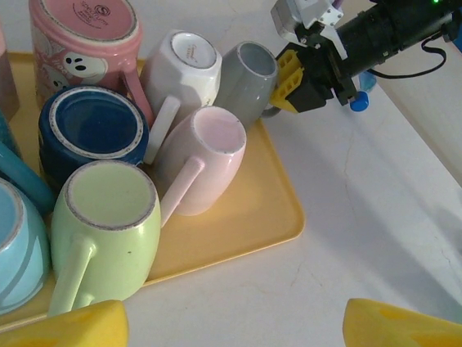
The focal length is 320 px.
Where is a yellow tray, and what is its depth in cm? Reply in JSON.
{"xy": [271, 221], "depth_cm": 39.2}
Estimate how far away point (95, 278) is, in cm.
22.3
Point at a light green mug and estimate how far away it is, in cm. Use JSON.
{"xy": [103, 237], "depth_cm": 19.7}
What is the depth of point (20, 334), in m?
0.071
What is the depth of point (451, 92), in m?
0.625
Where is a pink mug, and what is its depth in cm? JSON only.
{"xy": [82, 41], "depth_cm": 24.2}
